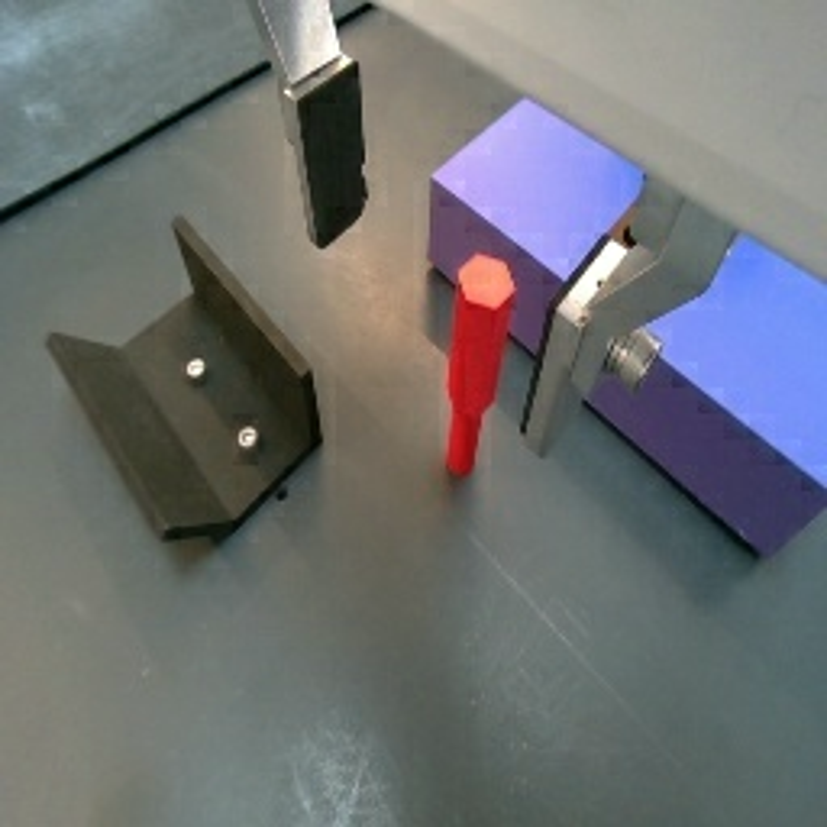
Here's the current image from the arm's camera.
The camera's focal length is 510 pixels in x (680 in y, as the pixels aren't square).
- Should a planner that only sees the right half of the picture be able to grasp the lilac board located at (734, 402)?
= yes
- Suppose the lilac board located at (734, 402) gets nudged to the left in the picture; would it end up more centred?
= yes
